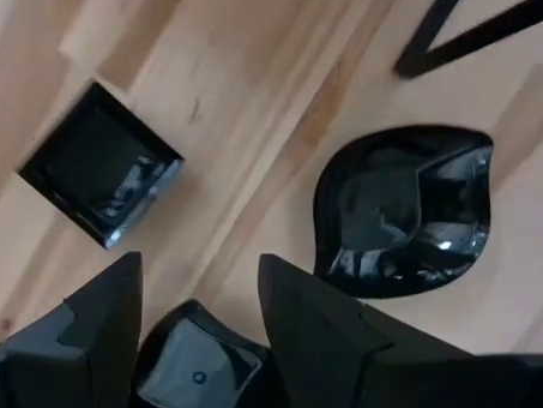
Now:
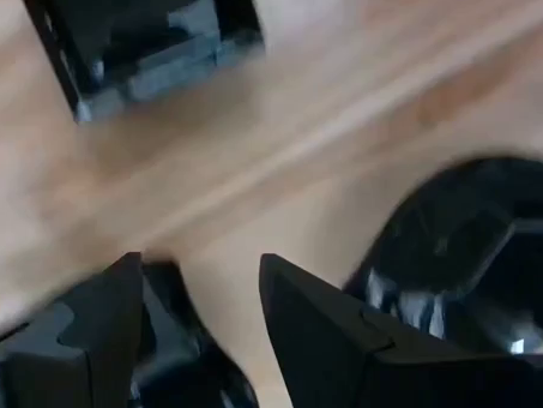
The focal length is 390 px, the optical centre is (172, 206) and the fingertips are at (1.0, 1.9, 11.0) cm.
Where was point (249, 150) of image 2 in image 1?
[216, 213]
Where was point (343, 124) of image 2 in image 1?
[262, 170]
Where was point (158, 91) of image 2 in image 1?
[143, 208]
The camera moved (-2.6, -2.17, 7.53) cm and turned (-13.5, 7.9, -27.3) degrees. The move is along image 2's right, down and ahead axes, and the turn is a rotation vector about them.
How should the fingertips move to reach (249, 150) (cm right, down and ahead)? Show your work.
In image 1: (216, 213)
Lens distortion: small
Without the rotation = (216, 213) rotated by (13.5, -7.9, 27.3) degrees = (178, 131)
Disparity in x = 178 - 249 = -71 px
Pixels from centre = 178 - 172 = 6 px
Depth = (focal length × move right - pixels from centre × move ahead) / disparity = (390 × (-2.6) - 6 × 7.53) / (-71) = (-1014 - 45.18) / (-71) = -1059.18 / (-71) = 14.9 cm
Right of the camera = (x - centre x) × depth / focal length = (249 - 172) × 14.9 / 390 = 2.9 cm
Down from the camera = (y - centre y) × depth / focal length = (150 - 206) × 14.9 / 390 = -2.1 cm
Offset = (right, down, depth) - fingertips = (2.9, -2.1, 14.9) - (1.0, 1.9, 11.0) = (1.9, -4.0, 3.9) cm
Would the fingertips close on that exact spot? no
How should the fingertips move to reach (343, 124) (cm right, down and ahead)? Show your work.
In image 1: (262, 170)
Lens distortion: small
Without the rotation = (262, 170) rotated by (13.5, -7.9, 27.3) degrees = (239, 113)
Disparity in x = 239 - 343 = -104 px
Pixels from centre = 239 - 172 = 67 px
Depth = (focal length × move right - pixels from centre × move ahead) / disparity = (390 × (-2.6) - 67 × 7.53) / (-104) = (-1014 - 504.51) / (-104) = -1518.51 / (-104) = 14.6 cm
Right of the camera = (x - centre x) × depth / focal length = (343 - 172) × 14.6 / 390 = 6.4 cm
Down from the camera = (y - centre y) × depth / focal length = (124 - 206) × 14.6 / 390 = -3.1 cm
Offset = (right, down, depth) - fingertips = (6.4, -3.1, 14.6) - (1.0, 1.9, 11.0) = (5.4, -5.0, 3.6) cm
Would the fingertips close on that exact spot? no
